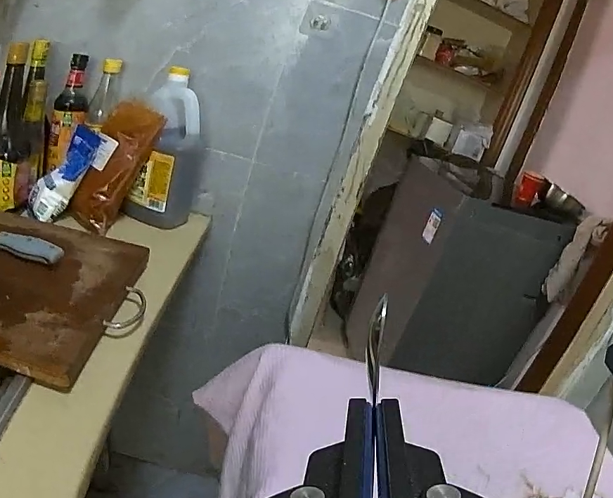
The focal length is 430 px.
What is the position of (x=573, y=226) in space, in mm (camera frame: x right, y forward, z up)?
(850, 1206, 94)

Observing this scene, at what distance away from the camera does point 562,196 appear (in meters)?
1.242

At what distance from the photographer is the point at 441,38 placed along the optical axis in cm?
182.0

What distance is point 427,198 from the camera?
134.3 cm

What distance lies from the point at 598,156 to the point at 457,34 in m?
0.981

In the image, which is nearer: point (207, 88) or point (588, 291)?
point (207, 88)

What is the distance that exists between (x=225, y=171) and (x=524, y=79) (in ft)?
5.453

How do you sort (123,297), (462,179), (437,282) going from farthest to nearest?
(462,179), (437,282), (123,297)

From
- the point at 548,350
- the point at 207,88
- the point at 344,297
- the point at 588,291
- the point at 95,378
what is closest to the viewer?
the point at 95,378

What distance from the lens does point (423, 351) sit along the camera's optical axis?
134.2 cm

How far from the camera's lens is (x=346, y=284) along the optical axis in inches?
73.73

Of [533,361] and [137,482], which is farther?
[533,361]

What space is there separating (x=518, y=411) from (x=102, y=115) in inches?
31.22

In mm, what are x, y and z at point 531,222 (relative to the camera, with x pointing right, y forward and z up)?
(666, 1176, 94)

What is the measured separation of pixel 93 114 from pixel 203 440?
798 millimetres

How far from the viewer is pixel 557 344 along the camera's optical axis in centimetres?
101.2

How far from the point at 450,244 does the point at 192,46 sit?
862 mm

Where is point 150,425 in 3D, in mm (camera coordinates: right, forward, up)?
(-406, 980, -427)

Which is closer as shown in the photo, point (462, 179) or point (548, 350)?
point (548, 350)

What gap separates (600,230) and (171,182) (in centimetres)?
118.5

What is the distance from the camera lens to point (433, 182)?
133.5 cm

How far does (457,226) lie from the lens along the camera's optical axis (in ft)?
3.804

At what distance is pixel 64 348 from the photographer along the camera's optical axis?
35.0cm
